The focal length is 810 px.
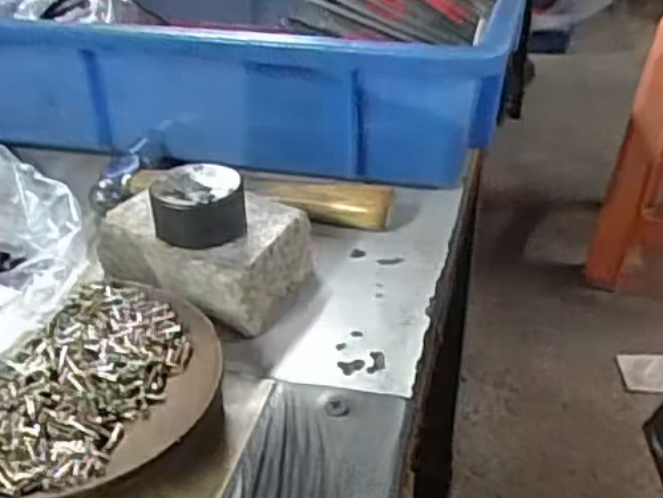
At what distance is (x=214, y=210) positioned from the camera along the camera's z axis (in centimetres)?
31.5

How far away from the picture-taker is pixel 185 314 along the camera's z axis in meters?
0.302

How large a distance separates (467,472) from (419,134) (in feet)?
2.696

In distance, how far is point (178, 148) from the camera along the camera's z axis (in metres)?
0.450

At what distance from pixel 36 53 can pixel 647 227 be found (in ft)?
4.317

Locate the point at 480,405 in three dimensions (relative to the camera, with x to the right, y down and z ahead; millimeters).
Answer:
(231, 246, 1268)

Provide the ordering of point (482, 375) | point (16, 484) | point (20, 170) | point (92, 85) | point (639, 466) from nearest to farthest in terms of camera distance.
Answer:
point (16, 484) < point (20, 170) < point (92, 85) < point (639, 466) < point (482, 375)

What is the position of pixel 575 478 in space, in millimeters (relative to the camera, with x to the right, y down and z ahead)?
(338, 320, 1132)

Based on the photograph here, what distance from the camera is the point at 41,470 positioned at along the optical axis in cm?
23.4

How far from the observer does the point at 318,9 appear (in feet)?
1.543

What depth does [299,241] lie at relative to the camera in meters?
0.348

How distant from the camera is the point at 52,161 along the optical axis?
1.556ft

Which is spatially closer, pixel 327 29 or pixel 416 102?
pixel 416 102

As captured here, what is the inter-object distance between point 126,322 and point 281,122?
6.66 inches

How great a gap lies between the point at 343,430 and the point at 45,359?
104 millimetres

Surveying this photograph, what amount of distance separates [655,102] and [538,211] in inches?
27.24

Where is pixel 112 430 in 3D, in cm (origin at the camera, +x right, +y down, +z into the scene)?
(-7.1, 5.9, 25.5)

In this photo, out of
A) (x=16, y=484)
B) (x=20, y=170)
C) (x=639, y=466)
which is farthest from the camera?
(x=639, y=466)

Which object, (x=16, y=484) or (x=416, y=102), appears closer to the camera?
(x=16, y=484)

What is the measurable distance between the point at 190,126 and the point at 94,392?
0.213m

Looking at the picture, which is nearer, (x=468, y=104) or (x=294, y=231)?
(x=294, y=231)

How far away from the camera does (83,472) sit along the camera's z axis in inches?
9.29

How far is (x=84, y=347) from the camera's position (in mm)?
275
